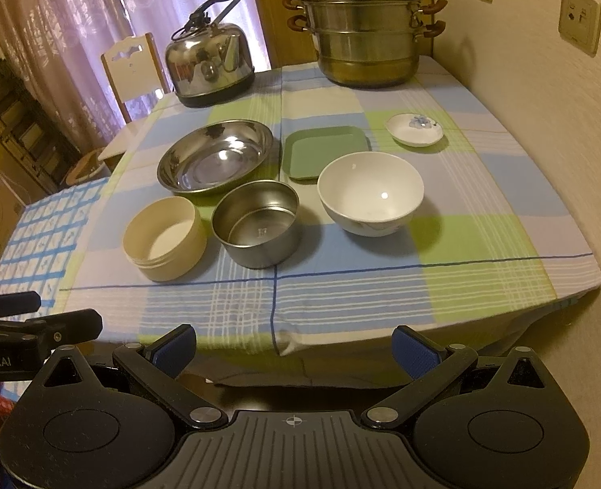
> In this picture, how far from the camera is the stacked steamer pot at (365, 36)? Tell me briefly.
20.1 inches from the camera.
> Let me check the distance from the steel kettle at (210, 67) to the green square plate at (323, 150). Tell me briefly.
I get 15.3 inches.
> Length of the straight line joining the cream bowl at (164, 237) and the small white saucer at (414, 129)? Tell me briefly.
Just about 18.0 inches.
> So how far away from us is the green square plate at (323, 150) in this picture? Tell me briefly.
19.1 inches from the camera.
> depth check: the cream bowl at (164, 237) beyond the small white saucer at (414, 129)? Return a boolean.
False
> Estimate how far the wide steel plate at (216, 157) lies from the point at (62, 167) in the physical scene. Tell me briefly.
Straight line: 83.8 inches.
